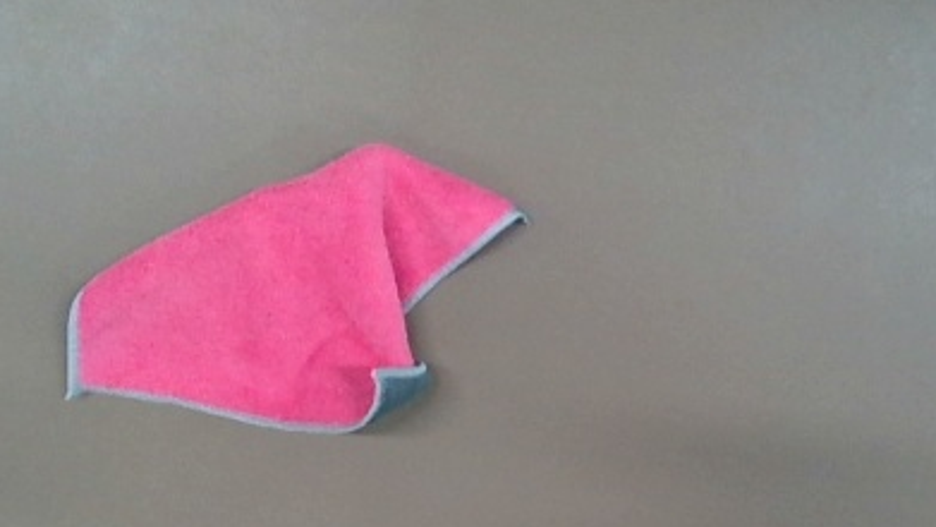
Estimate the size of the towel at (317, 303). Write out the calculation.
Physical size ≈ 26.0 cm
Opposite edges: (133, 396), (512, 206)
Size in the image = √((512 - 133)² + (396 - 206)²) = 424 px
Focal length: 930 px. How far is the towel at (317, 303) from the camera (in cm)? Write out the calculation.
Distance = focal length × physical size / size in the image = 930 × 26.0 / 424 = 57.0 cm
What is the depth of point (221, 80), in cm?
53.9
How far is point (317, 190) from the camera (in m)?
0.536
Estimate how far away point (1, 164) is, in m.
0.547
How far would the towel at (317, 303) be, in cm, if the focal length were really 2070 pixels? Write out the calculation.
Distance = focal length × physical size / size in the image = 2070 × 26.0 / 424 = 126.9 cm
